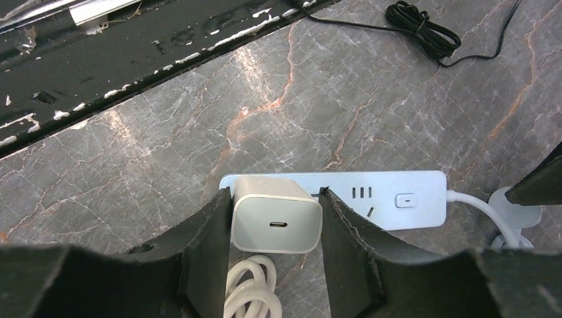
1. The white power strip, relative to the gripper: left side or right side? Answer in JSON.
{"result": "right"}
